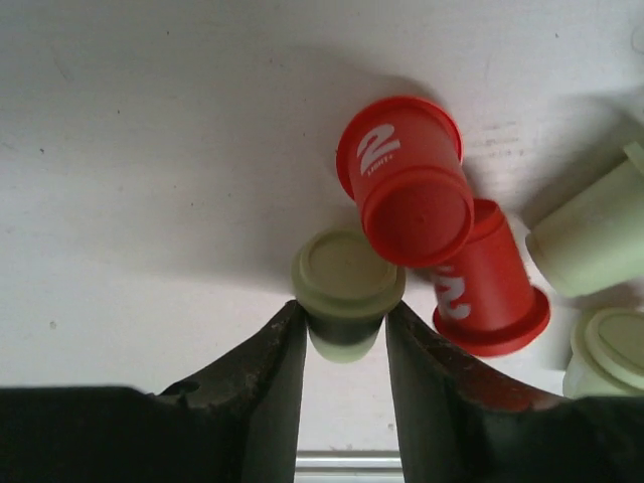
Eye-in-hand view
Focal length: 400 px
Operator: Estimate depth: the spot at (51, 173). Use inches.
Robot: Roughly 5.3 in from the viewpoint.
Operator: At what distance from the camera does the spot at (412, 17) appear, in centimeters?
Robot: It's 10.1 cm away.
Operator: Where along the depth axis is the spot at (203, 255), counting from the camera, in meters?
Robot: Approximately 0.150 m.
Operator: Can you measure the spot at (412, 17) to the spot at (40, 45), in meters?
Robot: Roughly 0.105 m in a straight line.
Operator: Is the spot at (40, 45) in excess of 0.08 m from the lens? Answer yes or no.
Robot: yes
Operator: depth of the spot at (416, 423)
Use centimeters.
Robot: 9.0 cm from the camera.
